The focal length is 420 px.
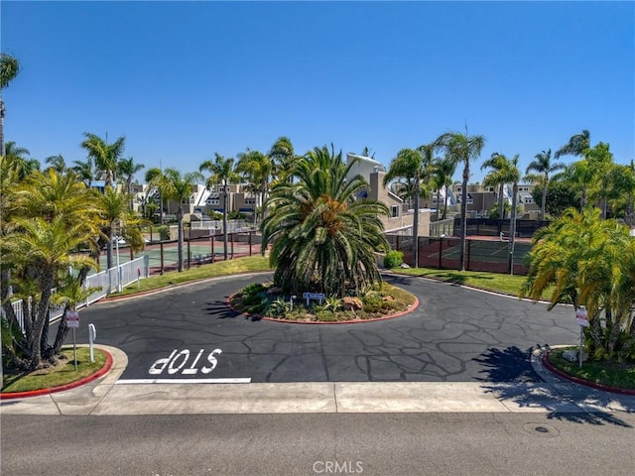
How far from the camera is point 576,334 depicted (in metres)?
17.8

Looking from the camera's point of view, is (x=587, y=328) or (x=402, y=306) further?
(x=402, y=306)

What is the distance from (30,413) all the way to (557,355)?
651 inches

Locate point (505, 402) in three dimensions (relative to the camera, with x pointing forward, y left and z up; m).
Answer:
(11.86, -5.25, -4.58)

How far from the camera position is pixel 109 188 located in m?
16.2

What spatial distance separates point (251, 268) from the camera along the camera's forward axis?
109 feet

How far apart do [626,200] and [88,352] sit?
33008mm

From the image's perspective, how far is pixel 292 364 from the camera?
572 inches

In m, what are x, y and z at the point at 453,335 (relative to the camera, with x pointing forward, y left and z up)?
(17.56, -5.64, -4.04)

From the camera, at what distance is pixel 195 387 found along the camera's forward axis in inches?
507

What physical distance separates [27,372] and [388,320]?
13.9 metres

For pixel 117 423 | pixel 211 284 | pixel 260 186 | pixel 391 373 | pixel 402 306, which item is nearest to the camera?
pixel 117 423

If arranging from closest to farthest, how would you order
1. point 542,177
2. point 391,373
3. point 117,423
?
point 117,423 → point 391,373 → point 542,177

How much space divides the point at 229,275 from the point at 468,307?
1701cm

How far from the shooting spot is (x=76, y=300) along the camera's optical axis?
45.2 ft

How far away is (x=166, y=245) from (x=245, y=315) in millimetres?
32521

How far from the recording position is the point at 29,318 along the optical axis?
13852mm

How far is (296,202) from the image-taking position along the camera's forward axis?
22422mm

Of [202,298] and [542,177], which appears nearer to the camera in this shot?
[202,298]

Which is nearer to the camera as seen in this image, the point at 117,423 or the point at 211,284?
the point at 117,423

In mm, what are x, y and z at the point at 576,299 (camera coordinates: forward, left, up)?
(14484, -8847, -2115)

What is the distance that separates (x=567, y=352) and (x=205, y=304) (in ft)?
54.0

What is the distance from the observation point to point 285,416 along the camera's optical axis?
35.7ft
